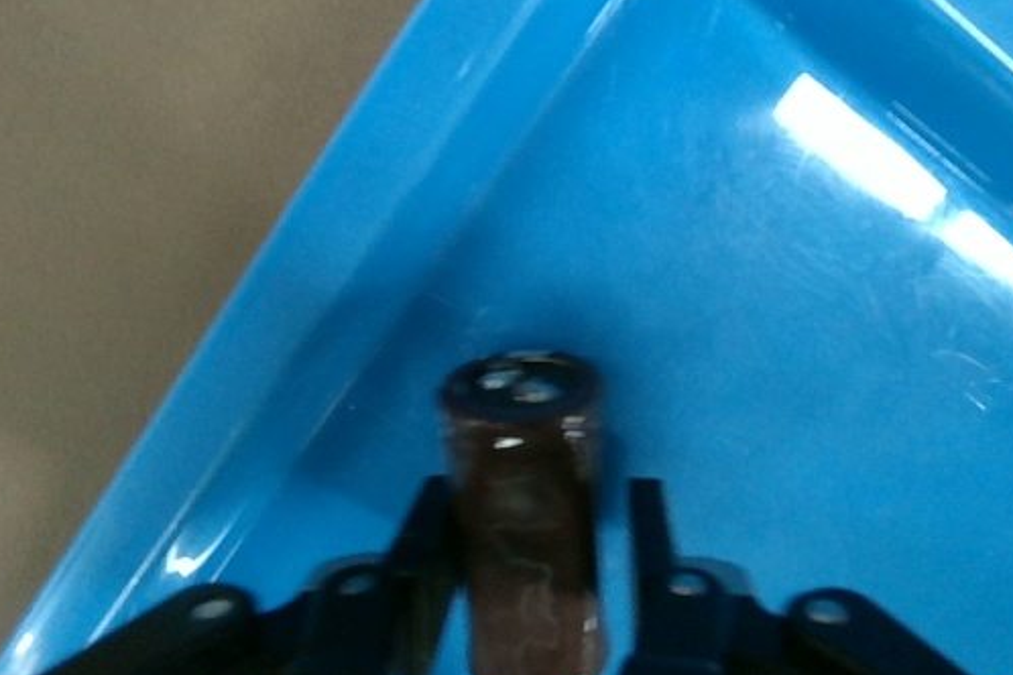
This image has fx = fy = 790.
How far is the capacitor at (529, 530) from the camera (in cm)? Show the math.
Actual size ~ 2.3 cm
Edge pixels: (463, 532), (595, 529)
Apparent size = sqrt((595 - 463)**2 + (532 - 529)**2) = 132 px
Depth = focal length * actual size / apparent size = 790 * 2.3 / 132 = 13.8 cm
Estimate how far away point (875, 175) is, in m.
0.147
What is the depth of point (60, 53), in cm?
13.9
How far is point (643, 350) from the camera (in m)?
0.156
